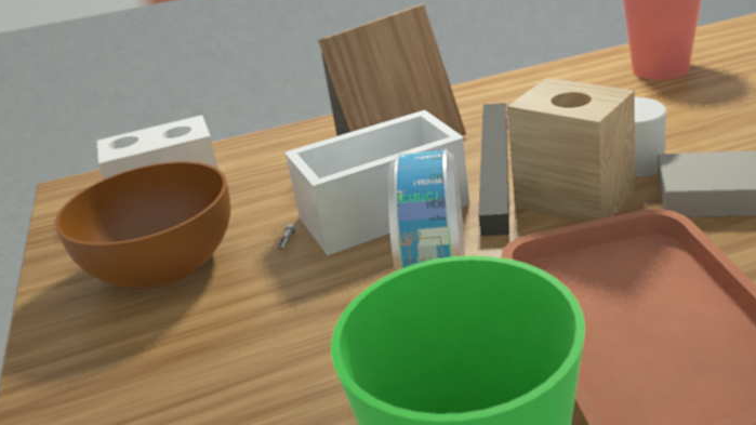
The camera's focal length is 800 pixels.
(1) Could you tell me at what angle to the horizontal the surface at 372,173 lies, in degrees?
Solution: 89
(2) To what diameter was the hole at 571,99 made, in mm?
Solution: 26
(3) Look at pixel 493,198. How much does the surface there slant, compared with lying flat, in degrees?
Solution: 0
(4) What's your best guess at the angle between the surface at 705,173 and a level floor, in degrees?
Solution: 0
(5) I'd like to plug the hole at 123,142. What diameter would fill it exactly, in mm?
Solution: 22
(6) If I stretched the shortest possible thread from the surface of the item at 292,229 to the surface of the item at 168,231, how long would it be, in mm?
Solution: 34
